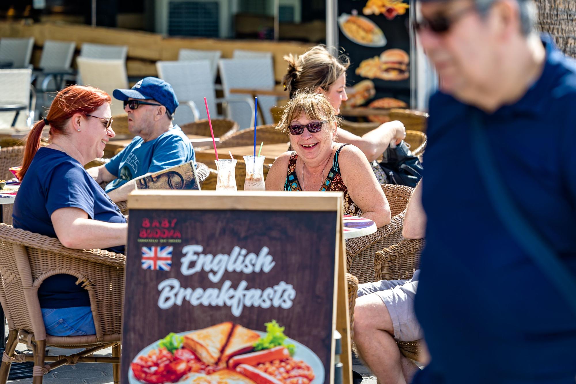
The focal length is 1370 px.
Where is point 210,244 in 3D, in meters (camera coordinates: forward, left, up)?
(3.60, 0.20, -0.14)

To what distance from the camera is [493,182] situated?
211 cm

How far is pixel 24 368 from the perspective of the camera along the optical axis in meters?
6.35

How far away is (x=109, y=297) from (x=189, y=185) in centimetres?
49

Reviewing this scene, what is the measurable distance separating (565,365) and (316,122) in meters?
3.69

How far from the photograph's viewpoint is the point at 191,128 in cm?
1158

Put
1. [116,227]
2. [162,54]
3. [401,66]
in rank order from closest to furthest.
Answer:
[116,227], [401,66], [162,54]

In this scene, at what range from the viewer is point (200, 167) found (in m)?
7.14

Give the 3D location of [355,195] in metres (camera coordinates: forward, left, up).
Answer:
(5.85, -0.29, -0.02)

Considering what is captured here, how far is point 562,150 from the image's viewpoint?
2039 mm

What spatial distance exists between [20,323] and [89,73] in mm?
12363

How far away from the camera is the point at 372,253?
5953mm

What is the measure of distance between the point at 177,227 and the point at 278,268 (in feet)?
0.94

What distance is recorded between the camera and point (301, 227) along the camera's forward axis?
3.56 metres

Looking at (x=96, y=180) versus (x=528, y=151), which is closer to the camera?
(x=528, y=151)

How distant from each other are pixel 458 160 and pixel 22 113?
1344 centimetres

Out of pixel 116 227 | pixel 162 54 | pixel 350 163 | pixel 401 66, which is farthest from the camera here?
pixel 162 54

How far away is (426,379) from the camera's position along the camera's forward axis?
2516 millimetres

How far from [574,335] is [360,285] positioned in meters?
2.99

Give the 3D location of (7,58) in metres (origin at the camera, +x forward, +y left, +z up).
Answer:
(23.03, 4.71, 2.25)

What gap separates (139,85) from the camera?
7.53 meters

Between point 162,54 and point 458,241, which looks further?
point 162,54

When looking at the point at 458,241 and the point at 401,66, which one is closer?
the point at 458,241
